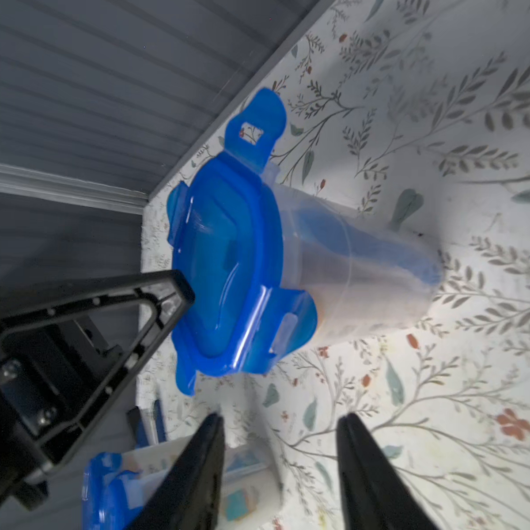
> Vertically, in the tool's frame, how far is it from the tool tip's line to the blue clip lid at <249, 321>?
Should be 0.026 m up.
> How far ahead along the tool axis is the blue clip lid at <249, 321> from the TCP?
The blue clip lid at <249, 321> is 0.019 m ahead.
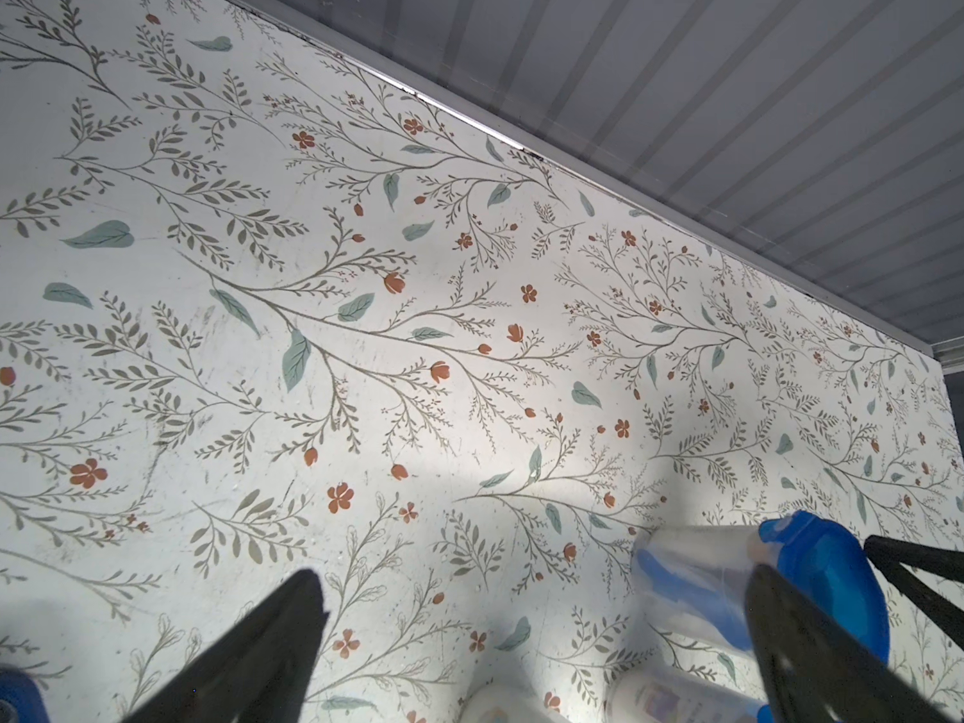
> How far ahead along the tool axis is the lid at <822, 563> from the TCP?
The lid at <822, 563> is 0.095 m ahead.
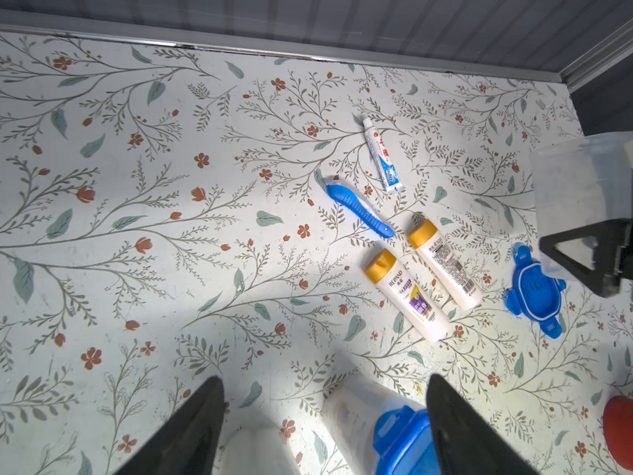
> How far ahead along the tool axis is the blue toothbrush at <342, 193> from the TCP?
The blue toothbrush is 0.258 m ahead.
